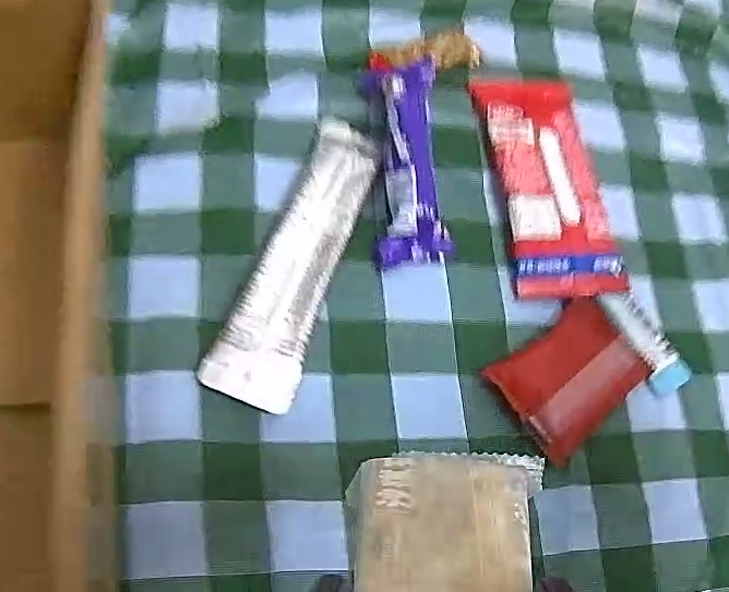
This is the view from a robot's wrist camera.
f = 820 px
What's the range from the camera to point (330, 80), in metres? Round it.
0.43
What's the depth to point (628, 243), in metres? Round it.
0.43
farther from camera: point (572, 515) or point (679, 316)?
point (679, 316)
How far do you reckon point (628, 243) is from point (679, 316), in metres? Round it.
0.05
